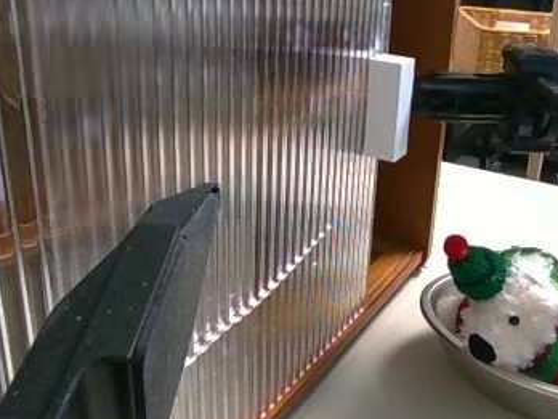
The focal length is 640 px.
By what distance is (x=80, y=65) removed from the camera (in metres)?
0.180

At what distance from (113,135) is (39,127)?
0.087ft

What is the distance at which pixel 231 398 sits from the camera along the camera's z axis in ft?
0.940

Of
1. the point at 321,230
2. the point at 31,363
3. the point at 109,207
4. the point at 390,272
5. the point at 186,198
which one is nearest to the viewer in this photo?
the point at 31,363

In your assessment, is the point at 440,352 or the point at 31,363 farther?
the point at 440,352

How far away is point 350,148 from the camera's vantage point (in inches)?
13.16

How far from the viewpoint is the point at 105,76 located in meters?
0.188

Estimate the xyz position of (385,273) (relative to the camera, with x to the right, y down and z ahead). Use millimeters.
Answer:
(78, 47, 458)

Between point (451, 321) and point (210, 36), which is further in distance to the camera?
point (451, 321)

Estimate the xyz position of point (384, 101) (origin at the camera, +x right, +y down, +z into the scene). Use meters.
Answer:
(0.056, -0.058, 0.332)

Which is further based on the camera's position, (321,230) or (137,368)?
(321,230)

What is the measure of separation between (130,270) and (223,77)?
163mm

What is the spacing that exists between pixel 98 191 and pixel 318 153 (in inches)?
5.21

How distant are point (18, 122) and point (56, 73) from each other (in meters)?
0.017

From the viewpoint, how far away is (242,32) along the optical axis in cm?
23.6

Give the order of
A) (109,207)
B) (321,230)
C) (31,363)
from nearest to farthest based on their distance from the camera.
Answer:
(31,363), (109,207), (321,230)

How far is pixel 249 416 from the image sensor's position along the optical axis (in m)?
0.306

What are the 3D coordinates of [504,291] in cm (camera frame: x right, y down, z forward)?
(12.4, 4.6, 34.0)

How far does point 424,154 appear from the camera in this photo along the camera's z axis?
462 millimetres

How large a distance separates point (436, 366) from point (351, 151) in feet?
0.510

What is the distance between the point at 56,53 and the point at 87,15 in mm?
14

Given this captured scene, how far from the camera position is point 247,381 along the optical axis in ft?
0.979

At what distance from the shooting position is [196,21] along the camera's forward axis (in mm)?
215
